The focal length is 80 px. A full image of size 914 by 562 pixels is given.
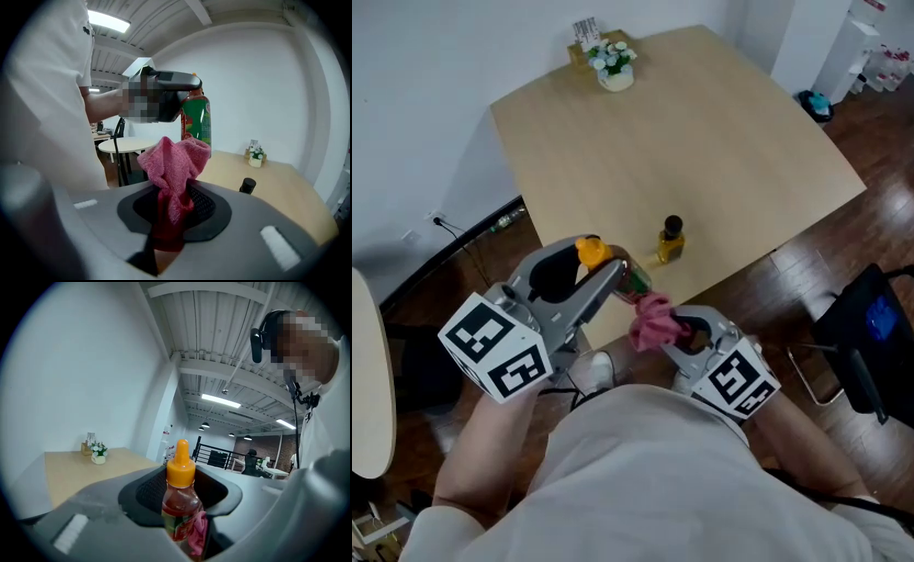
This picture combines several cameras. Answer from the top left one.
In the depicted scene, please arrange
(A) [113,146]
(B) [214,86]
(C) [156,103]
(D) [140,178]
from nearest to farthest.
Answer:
(C) [156,103] < (B) [214,86] < (A) [113,146] < (D) [140,178]

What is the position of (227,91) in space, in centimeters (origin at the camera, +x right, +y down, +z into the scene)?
(61.0, -54.6, 80.5)

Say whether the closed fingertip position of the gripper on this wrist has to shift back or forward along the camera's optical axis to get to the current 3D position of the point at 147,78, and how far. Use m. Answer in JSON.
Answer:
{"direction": "forward", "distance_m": 0.031}

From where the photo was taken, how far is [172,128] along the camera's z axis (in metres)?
1.362

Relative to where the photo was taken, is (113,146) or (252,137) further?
(113,146)

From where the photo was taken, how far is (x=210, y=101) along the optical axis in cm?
94.8

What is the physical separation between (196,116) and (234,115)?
3.166ft

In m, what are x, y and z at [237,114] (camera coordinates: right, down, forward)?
(0.696, -0.277, 0.787)

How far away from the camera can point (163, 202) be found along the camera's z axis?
7.6 centimetres

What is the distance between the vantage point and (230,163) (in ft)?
2.099

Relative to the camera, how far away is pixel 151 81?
13.8 centimetres

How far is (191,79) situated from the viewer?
12.0cm

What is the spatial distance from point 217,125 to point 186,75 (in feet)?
3.159

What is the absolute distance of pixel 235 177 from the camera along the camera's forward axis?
17.55 inches

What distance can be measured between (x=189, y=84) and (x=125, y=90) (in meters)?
0.138

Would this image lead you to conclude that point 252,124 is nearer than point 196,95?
No

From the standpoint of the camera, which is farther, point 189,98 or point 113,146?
point 113,146

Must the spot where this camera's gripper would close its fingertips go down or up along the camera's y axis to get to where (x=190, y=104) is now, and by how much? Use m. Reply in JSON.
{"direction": "up", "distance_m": 0.108}

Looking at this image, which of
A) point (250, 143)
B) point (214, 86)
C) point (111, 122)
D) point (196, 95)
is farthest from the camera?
point (111, 122)

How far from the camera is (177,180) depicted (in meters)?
0.082

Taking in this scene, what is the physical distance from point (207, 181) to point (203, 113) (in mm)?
450

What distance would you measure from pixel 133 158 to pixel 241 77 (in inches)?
112.64

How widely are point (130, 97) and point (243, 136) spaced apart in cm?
106.3

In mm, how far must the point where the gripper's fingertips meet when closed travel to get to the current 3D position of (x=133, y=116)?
146

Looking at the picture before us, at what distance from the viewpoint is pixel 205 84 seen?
949 millimetres

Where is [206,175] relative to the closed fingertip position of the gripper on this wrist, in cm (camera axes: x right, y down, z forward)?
(20.6, 19.0, 38.8)

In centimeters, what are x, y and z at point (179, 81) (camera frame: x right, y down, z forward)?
(0.7, -9.6, 12.4)
